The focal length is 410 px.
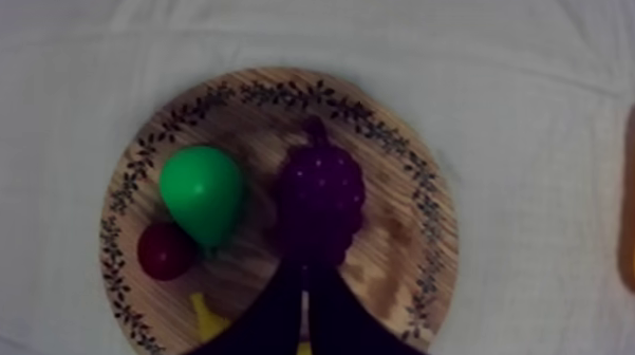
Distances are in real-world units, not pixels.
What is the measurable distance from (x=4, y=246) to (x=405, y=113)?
416 millimetres

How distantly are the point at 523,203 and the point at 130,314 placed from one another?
362 mm

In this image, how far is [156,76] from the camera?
336mm

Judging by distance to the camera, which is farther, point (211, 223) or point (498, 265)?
point (498, 265)

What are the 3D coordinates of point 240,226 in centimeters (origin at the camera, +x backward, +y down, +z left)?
(-33.0, 4.0, 6.3)

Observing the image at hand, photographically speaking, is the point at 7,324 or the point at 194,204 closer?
the point at 194,204

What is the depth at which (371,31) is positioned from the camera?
339mm

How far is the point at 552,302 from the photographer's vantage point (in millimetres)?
332

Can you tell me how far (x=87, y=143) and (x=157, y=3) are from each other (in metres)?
0.145

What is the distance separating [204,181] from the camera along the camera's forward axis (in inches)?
11.12

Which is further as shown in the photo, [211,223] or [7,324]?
[7,324]

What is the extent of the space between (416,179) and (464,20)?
6.16 inches

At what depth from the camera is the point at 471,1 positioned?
0.342 m

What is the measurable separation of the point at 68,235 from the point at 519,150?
0.421 m

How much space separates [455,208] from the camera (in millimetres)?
334

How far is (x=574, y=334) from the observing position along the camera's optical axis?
13.04 inches

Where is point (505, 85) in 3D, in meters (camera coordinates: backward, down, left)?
(-0.339, -0.084, -0.171)

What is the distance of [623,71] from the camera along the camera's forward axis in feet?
1.121

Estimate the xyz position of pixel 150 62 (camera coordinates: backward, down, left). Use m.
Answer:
(-0.337, -0.102, 0.150)

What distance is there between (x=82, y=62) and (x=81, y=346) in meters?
0.273

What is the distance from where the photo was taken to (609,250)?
33.5 cm
